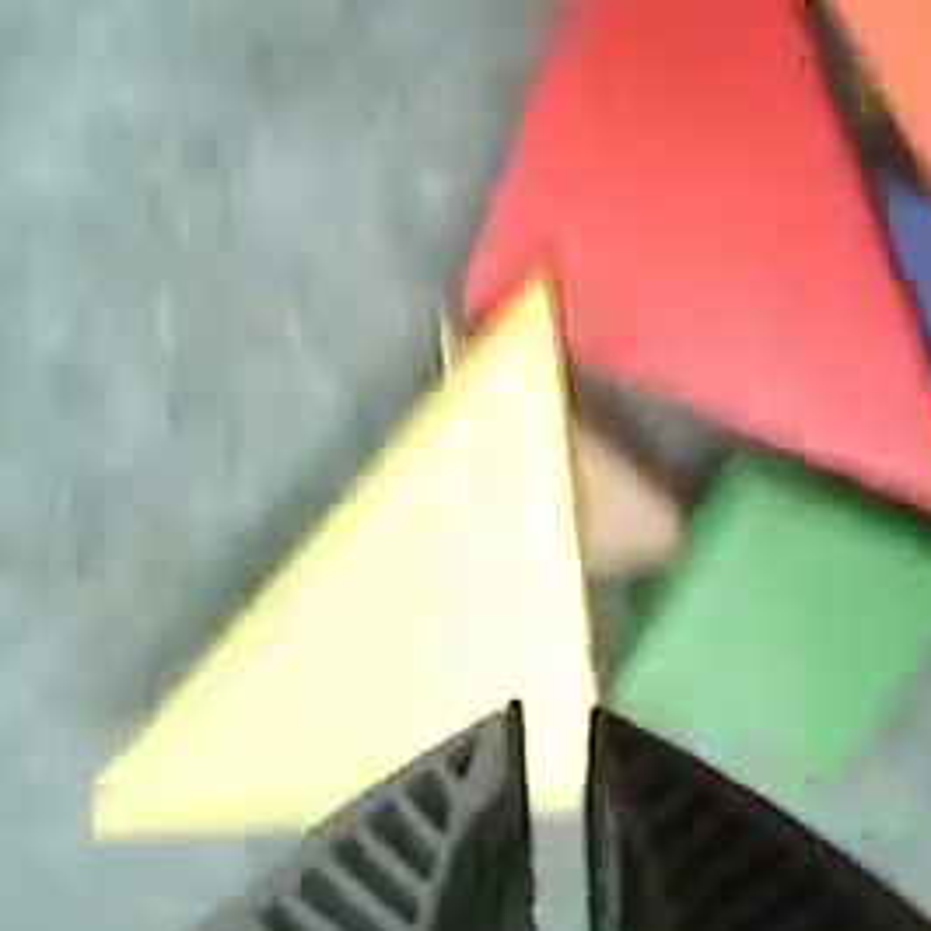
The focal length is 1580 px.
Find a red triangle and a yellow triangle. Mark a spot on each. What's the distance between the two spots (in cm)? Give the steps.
Red triangle: at (680, 183), depth ≈ 18.8 cm
Yellow triangle: at (432, 610), depth ≈ 20.4 cm
Difference across the image ≈ 6.1 cm
Depth difference = 20.4 − 18.8 = 1.6 cm
Straight-line distance = √(difference across the image² + depth difference²) = √(6.1² + 1.6²) = 6.3 cm
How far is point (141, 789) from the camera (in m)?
0.22
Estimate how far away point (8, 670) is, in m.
0.22
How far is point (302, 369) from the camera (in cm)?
19.9
